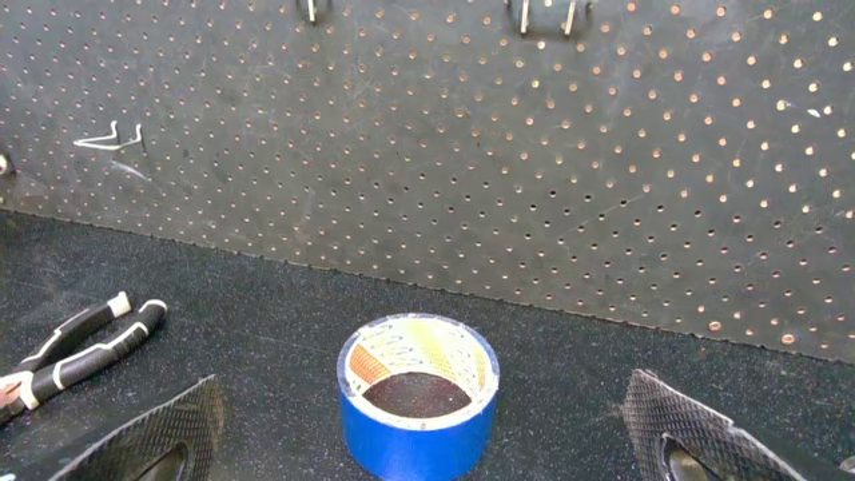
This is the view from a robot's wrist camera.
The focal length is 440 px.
To place the pliers near 36,381 at the blue tape roll near 408,448, which direction across the image would it travel, left or right? Answer: Right.
As seen in this image, should the gripper go up or down to move toward the blue tape roll near 408,448? Answer: Down.
